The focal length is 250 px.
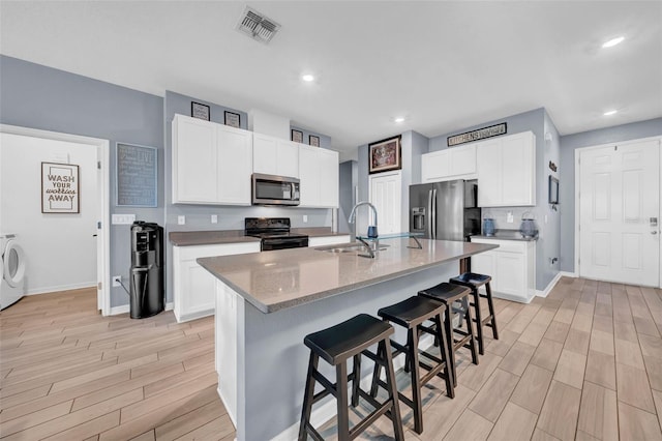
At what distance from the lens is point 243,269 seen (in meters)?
1.28

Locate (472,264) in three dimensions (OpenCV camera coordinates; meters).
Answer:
(2.10, 0.65, 3.72)

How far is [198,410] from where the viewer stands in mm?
1511

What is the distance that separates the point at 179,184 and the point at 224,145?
737mm

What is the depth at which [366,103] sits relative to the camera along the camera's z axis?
3.39 meters

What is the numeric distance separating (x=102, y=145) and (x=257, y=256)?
264 centimetres

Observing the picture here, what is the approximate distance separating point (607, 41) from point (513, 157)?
5.09ft

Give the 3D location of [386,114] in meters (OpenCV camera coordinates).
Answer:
(0.84, -1.60, 3.78)

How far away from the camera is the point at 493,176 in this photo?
3760 mm

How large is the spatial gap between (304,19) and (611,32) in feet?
8.27

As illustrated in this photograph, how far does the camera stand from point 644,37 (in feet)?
6.91

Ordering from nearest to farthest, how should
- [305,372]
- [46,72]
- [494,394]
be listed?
[305,372]
[494,394]
[46,72]

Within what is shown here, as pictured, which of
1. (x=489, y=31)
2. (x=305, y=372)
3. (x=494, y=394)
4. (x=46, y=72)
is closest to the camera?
(x=305, y=372)

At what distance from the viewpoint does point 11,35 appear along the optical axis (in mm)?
2146

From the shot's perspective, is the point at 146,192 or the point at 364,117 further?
the point at 364,117

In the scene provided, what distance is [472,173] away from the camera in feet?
13.1

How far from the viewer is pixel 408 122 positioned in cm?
411

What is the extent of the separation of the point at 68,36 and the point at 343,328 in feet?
10.7

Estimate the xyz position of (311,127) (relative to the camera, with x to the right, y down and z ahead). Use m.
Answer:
(-0.33, -1.59, 4.29)

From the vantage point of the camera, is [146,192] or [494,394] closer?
[494,394]

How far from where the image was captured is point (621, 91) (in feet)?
9.91

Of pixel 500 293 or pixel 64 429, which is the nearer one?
pixel 64 429

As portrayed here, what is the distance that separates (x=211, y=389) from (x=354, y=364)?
103 cm
